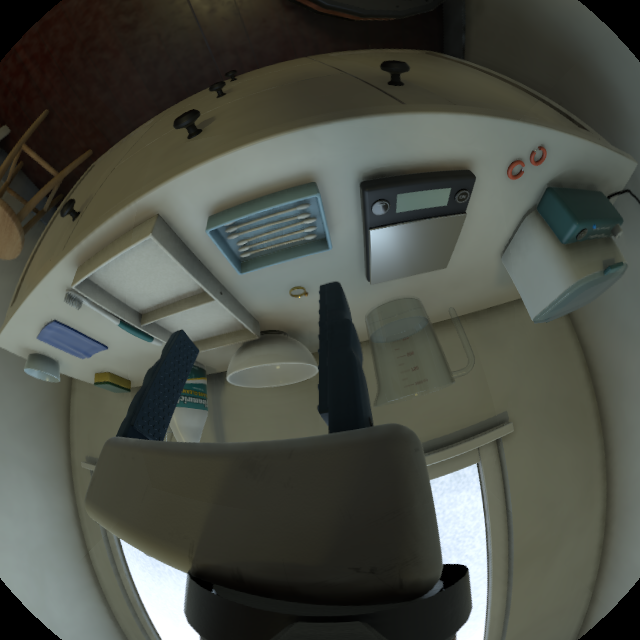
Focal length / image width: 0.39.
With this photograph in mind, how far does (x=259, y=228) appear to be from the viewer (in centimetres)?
19.2

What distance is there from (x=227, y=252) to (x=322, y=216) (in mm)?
87

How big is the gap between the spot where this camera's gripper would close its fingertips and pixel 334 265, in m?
0.142

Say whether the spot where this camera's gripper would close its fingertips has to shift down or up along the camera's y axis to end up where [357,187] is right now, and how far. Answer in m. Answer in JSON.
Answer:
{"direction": "up", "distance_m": 0.096}

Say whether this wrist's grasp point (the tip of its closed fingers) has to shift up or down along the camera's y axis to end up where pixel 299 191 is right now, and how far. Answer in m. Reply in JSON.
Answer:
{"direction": "up", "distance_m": 0.083}

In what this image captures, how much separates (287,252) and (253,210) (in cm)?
6.4

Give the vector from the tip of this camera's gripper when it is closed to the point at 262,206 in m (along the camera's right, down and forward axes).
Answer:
(-0.044, -0.072, 0.028)

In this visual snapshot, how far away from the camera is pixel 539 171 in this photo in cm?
15.5

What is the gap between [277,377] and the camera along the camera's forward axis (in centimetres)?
45.5

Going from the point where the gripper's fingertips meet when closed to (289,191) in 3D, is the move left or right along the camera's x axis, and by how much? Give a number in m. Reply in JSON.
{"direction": "left", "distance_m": 0.025}

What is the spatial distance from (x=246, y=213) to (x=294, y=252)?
0.066 m

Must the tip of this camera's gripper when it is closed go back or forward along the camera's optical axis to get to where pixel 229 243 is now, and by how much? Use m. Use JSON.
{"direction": "forward", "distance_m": 0.067}

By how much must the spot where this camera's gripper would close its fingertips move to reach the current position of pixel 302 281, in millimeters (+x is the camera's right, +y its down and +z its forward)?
(-23, -35, 149)

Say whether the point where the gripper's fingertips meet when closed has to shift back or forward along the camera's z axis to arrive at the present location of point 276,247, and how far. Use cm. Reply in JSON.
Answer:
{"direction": "forward", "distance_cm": 8.5}

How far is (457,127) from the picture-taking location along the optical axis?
12.7cm

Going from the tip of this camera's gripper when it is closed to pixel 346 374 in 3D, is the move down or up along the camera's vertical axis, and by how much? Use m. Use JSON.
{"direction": "down", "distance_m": 0.028}

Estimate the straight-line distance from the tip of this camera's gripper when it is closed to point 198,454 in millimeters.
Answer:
100

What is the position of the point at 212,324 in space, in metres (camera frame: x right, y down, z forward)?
(-0.151, 0.006, 0.326)

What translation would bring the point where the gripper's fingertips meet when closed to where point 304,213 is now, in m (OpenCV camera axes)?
(-0.015, -0.076, 0.052)

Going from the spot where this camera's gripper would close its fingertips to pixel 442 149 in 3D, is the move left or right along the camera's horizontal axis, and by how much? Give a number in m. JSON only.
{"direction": "right", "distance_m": 0.094}
